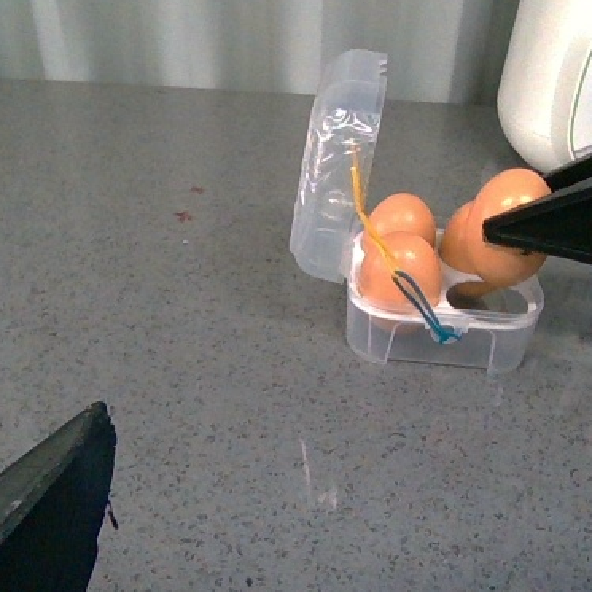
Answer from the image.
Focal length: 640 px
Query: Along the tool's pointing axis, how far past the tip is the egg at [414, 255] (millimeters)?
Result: 202 mm
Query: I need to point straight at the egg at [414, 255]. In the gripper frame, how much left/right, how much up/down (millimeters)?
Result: 40 mm to the right / 71 mm down
